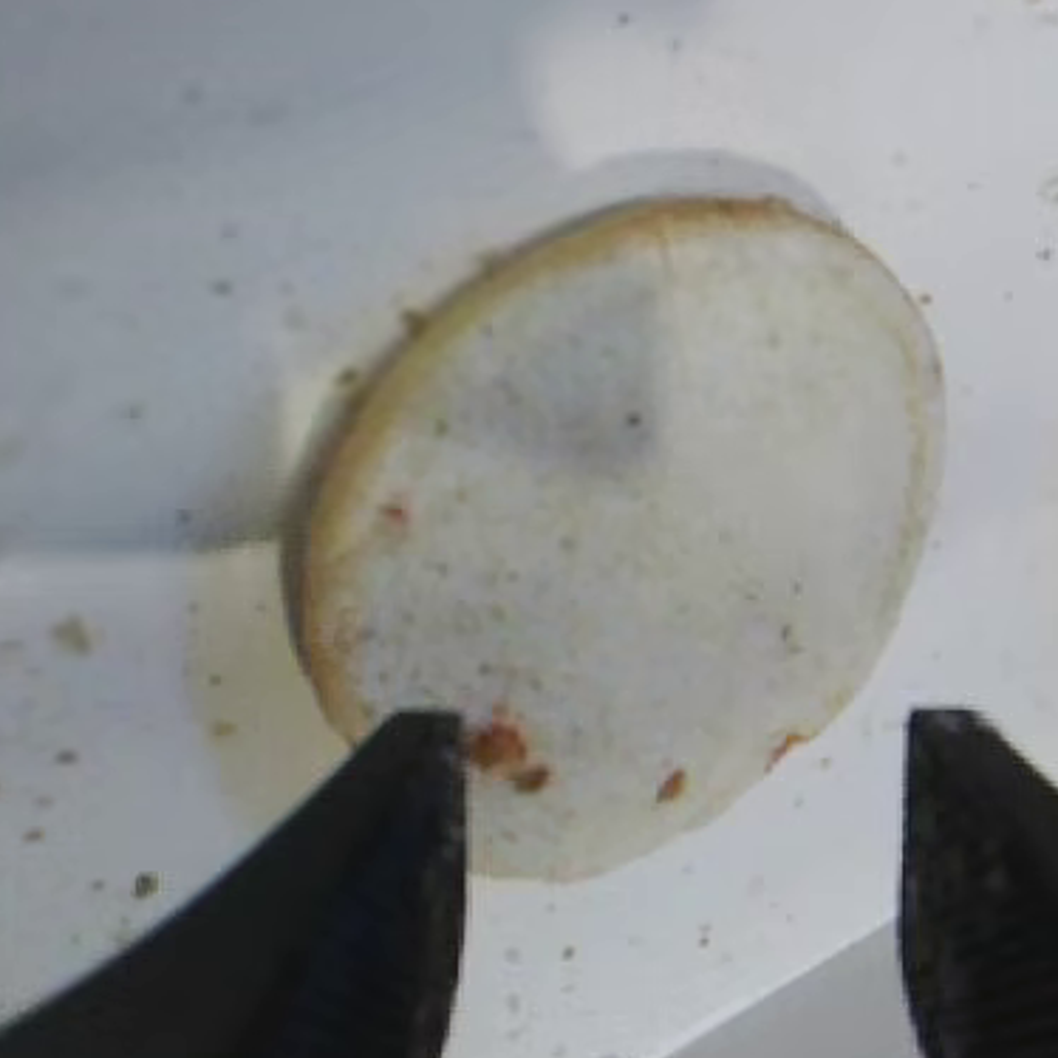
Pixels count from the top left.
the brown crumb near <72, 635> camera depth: 0.148 m
